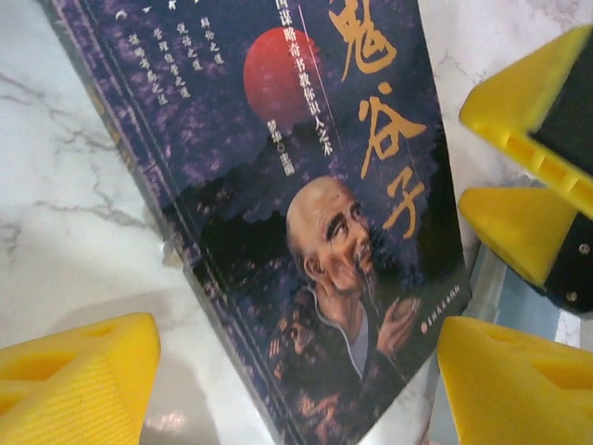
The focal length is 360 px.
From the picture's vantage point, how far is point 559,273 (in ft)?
0.616

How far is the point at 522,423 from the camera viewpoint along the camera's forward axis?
6.2cm

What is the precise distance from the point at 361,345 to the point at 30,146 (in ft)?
0.485

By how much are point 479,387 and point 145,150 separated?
4.24 inches

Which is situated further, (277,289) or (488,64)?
(488,64)

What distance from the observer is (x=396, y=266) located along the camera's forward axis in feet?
0.594

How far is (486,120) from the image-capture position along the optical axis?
0.383ft

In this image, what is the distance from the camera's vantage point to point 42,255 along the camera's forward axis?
10.5cm

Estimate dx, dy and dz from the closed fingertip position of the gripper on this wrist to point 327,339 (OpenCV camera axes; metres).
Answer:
(0.013, 0.021, 0.061)

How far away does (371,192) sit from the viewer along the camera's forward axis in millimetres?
168

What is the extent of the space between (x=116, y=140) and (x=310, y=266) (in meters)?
0.085

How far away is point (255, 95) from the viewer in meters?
0.131

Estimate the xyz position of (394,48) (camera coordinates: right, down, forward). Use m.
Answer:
(0.046, -0.080, 0.167)

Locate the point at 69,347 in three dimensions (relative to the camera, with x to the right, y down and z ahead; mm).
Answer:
(-45, 25, 72)

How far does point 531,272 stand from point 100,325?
205 millimetres

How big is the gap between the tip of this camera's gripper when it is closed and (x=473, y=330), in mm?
42

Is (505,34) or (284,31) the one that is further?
(505,34)

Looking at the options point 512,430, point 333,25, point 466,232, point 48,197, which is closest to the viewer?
point 512,430

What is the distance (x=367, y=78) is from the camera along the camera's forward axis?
0.160 metres

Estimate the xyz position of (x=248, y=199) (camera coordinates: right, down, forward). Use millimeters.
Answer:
(-17, -8, 132)

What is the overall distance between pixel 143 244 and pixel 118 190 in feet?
0.064

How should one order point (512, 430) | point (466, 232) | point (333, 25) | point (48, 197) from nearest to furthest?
point (512, 430), point (48, 197), point (333, 25), point (466, 232)

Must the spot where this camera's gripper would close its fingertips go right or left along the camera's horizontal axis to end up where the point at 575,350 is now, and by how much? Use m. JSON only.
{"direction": "right", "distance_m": 0.055}

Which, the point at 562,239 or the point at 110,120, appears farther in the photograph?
the point at 562,239

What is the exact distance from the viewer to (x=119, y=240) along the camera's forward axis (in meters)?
0.117

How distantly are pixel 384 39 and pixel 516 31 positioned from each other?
22.1 cm

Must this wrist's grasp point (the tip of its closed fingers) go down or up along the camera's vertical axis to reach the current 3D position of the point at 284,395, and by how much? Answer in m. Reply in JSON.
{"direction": "down", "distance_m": 0.040}
